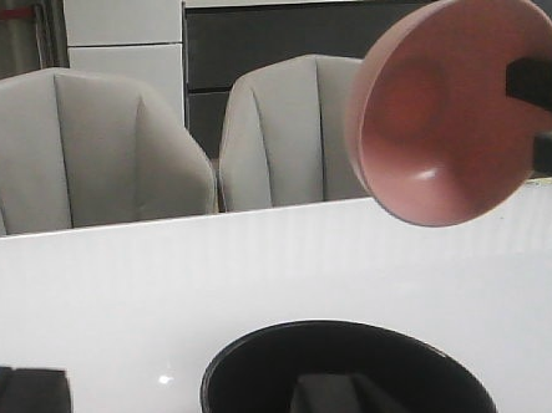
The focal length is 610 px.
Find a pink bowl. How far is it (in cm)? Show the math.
Location: (440, 111)
Edge pixels: (348, 112), (548, 112)
Size in the image = 548 - 348 = 200 px
Real size: about 12.2 cm
Depth = focal length * real size / size in the image = 610 * 12.2 / 200 = 37.2 cm
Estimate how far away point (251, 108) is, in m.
1.101
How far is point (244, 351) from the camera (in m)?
0.421
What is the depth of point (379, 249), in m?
0.761
